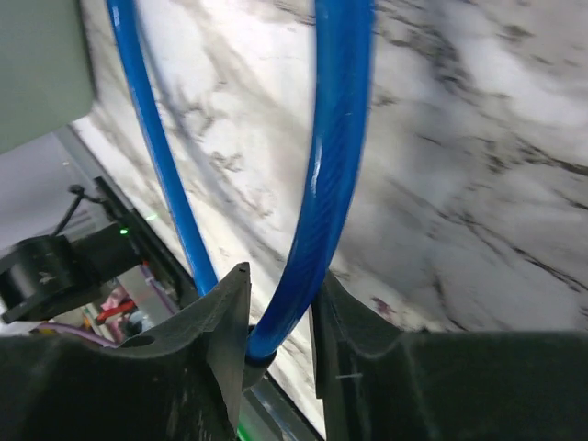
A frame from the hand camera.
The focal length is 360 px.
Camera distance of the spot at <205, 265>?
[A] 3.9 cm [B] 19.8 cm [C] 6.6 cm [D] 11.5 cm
B
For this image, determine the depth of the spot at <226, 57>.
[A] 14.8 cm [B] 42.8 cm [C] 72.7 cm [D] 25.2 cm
A
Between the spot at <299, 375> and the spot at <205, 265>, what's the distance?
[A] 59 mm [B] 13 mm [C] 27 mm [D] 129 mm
D
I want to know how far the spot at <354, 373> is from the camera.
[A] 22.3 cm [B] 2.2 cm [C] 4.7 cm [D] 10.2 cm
C
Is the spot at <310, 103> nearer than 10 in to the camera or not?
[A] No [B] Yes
B
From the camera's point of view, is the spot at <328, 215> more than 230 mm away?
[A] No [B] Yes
A
